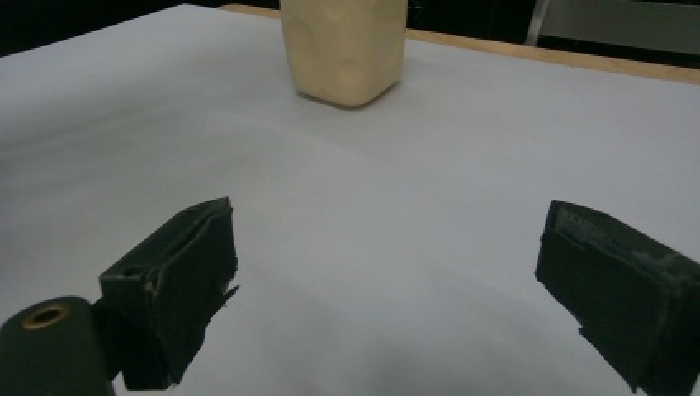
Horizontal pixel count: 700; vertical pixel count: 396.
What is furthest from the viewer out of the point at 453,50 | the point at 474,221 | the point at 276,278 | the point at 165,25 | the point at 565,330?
the point at 165,25

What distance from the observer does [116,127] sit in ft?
0.979

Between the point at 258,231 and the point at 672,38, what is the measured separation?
1701 mm

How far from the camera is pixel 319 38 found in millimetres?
266

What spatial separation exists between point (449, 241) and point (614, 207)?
0.100m

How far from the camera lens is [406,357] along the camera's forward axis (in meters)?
0.146

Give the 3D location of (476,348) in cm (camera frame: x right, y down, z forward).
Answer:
(5.2, 6.2, 14.7)

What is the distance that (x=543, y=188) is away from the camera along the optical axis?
21.6cm

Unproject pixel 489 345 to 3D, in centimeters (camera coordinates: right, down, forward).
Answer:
(5.8, 6.1, 14.7)

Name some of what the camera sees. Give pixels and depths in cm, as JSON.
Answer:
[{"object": "cream container", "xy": [345, 50], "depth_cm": 26.2}]

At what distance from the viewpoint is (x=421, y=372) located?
141mm

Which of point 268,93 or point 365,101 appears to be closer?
point 365,101

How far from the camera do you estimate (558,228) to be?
0.269 feet

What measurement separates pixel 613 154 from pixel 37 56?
24.29 inches

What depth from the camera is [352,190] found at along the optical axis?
8.83 inches

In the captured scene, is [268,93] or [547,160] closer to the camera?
[547,160]

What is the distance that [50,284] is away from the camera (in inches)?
7.14

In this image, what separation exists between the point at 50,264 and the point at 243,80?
233mm
